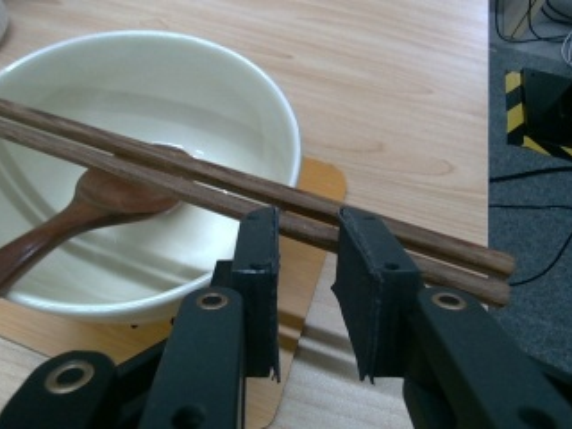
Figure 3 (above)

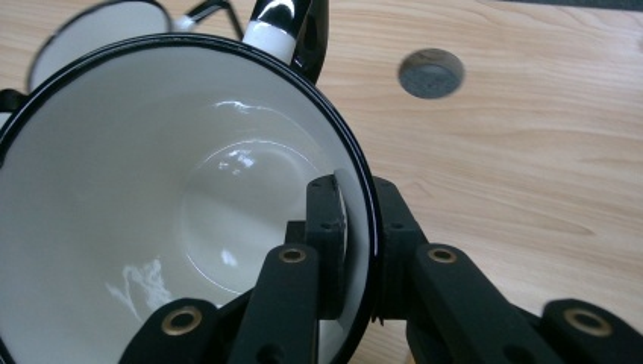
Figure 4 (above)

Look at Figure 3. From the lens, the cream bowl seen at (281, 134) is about six inches away.
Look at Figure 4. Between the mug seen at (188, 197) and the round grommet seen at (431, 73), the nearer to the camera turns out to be the mug.
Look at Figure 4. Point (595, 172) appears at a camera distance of eight inches.
